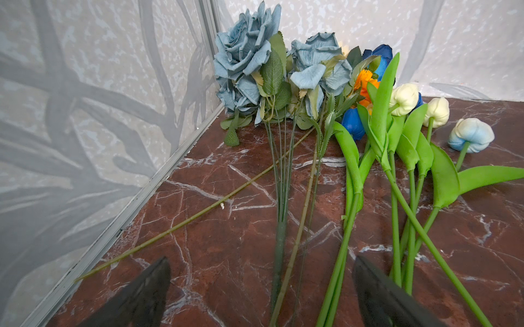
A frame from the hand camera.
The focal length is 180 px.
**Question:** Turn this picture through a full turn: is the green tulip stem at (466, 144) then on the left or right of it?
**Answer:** right

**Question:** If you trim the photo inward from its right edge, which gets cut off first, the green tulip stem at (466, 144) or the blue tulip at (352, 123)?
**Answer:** the green tulip stem

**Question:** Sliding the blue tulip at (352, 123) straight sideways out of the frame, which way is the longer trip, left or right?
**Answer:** left

